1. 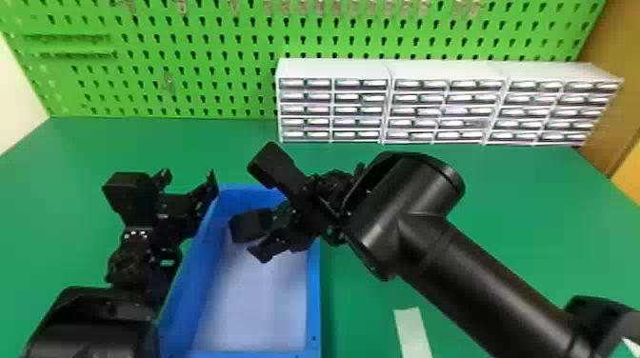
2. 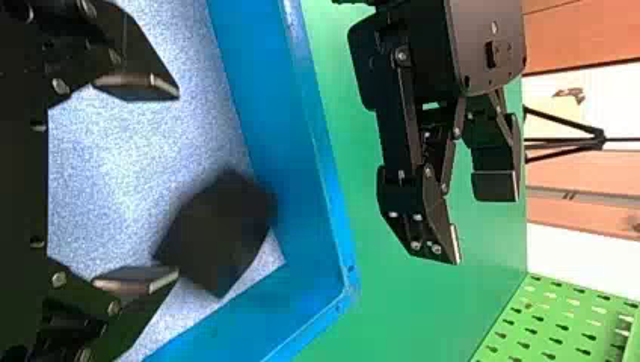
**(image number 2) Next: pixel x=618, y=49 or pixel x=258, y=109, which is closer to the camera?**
Pixel x=258, y=109

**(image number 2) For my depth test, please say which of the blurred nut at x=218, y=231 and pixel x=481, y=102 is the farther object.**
The blurred nut at x=218, y=231

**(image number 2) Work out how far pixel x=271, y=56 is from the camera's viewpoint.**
24.3 centimetres

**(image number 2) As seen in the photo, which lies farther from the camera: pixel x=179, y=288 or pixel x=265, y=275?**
Pixel x=265, y=275

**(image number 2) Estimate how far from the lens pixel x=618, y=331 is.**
72.3 centimetres

